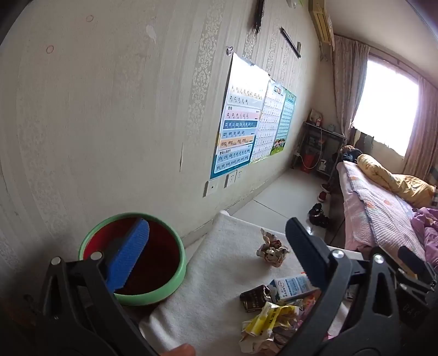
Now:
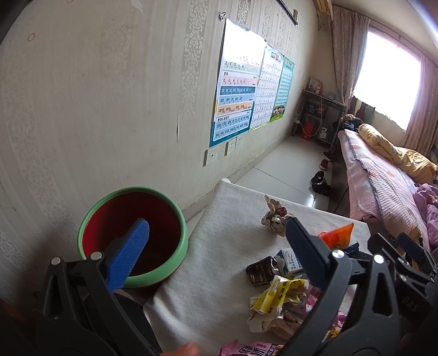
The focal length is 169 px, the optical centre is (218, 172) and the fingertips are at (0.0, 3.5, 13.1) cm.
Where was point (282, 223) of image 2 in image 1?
[276, 254]
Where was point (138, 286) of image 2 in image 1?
[136, 304]
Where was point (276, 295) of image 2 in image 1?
[267, 319]
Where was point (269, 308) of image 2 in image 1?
[260, 331]
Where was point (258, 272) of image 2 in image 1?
[251, 298]
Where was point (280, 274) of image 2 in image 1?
[272, 301]
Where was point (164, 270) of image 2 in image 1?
[161, 292]
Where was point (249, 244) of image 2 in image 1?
[244, 273]
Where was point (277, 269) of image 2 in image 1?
[269, 296]
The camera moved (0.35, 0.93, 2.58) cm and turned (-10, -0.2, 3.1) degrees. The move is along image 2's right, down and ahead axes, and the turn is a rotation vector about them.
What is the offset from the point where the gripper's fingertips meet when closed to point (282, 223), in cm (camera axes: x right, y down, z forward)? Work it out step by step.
Match in image 1: (276, 254)
Lens distortion: too large to triangulate
Depth by eye ~ 33.3 cm
Right of the camera ~ 14.0 cm
Down from the camera ~ 11.0 cm
Offset = (right, down, depth) - fingertips = (14.0, 11.0, 33.3) - (0.0, 3.5, 13.1) = (14.0, 7.5, 20.2) cm
Is that point where the fingertips would close? no
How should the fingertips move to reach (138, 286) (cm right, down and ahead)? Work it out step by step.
Match in image 1: (136, 304)
Lens distortion: too large to triangulate
Depth by eye ~ 20.2 cm
Right of the camera ~ -12.7 cm
Down from the camera ~ 18.4 cm
Offset = (right, down, depth) - fingertips = (-12.7, 18.4, 20.2) - (0.0, 3.5, 13.1) = (-12.7, 14.9, 7.1) cm
Is that point where the fingertips would close? no
